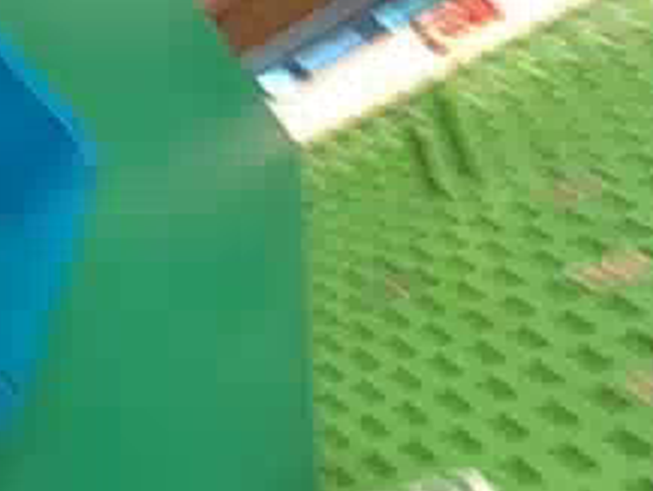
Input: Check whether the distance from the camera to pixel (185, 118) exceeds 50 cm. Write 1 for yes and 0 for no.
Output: 1
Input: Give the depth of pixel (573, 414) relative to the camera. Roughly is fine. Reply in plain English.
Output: Looking through the camera, pixel (573, 414) is about 69 cm away.
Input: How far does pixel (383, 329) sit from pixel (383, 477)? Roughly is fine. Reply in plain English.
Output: Pixel (383, 477) and pixel (383, 329) sit about 20 cm from each other.
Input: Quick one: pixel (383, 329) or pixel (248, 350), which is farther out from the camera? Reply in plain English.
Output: Comparing pixel (383, 329) and pixel (248, 350), the more distant object is pixel (383, 329).
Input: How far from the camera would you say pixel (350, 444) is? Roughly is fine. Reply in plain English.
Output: By my estimate, pixel (350, 444) is 78 cm from the camera.
